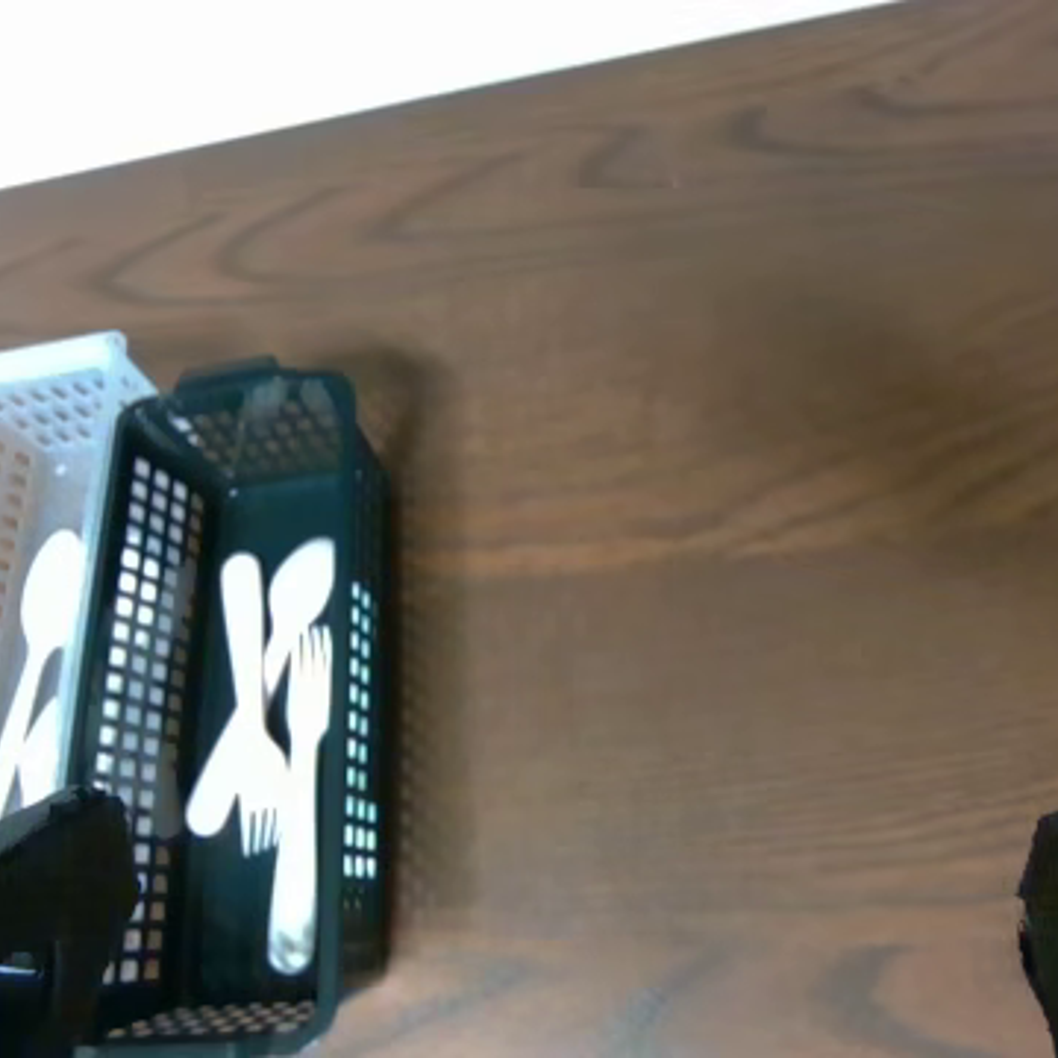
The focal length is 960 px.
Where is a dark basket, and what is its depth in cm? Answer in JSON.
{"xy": [242, 471], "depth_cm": 52.3}
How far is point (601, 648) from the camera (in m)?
0.468
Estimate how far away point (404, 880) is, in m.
0.444
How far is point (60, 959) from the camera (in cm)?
8.4
